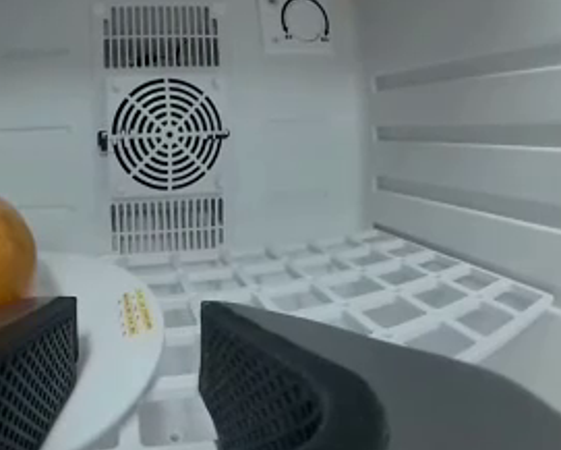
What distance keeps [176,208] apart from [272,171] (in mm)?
84

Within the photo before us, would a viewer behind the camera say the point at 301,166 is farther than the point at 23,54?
Yes

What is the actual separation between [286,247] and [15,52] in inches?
10.40

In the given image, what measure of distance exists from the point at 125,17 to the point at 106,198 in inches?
5.57

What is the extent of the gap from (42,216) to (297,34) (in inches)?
10.13

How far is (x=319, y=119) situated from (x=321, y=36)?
72 millimetres

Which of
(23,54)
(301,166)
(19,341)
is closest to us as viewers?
(19,341)

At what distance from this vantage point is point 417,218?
0.843 feet

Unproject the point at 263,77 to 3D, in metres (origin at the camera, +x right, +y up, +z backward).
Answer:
(-0.007, 0.115, -0.240)

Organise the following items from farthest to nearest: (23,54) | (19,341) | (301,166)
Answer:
(301,166) > (23,54) > (19,341)

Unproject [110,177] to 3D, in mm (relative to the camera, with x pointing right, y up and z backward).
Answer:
(-121, 32, -204)

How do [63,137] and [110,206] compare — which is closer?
[63,137]

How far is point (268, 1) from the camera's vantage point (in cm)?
22.4

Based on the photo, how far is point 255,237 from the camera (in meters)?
0.273

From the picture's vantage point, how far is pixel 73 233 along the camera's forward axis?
20.4cm

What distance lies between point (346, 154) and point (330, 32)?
0.350 ft

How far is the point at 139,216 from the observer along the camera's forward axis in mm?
224

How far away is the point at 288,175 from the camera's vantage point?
10.65 inches

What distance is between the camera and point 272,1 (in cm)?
22.6

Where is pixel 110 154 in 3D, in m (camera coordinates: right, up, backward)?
(-0.119, 0.049, -0.198)

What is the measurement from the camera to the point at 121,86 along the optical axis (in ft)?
0.619

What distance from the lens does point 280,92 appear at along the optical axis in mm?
249

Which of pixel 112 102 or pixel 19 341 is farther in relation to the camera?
pixel 112 102
